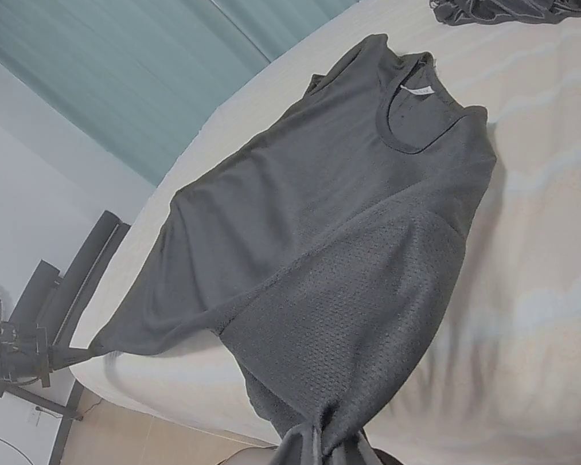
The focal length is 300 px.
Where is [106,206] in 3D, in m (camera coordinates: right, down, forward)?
(-1.584, -0.257, 2.385)

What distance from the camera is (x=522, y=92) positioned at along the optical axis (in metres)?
0.184

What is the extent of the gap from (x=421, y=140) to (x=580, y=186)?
0.123 metres

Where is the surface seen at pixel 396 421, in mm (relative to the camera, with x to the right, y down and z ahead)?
(63, 112, 150)

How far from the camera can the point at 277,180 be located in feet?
1.151

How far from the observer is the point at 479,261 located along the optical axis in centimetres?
13.7

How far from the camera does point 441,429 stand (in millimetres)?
132

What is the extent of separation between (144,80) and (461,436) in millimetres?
2423

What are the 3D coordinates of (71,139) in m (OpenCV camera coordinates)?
(-1.883, -0.843, 2.237)

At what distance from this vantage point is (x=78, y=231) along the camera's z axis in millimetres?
2206

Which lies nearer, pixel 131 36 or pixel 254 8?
pixel 254 8

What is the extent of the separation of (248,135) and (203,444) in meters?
0.993

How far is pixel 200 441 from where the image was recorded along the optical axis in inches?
34.71

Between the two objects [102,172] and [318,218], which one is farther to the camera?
[102,172]

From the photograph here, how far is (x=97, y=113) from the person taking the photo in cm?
215.8

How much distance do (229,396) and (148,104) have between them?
92.73 inches

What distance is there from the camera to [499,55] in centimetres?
23.2

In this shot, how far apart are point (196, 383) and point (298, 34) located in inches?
69.83

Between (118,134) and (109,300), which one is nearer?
(109,300)

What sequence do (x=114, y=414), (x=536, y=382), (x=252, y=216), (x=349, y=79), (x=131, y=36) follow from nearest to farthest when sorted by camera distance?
(x=536, y=382)
(x=252, y=216)
(x=349, y=79)
(x=114, y=414)
(x=131, y=36)

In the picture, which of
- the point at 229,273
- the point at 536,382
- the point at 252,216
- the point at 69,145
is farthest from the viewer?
the point at 69,145

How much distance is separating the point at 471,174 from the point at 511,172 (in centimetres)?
2.9

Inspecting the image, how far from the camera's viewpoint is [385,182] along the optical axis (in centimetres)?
21.5
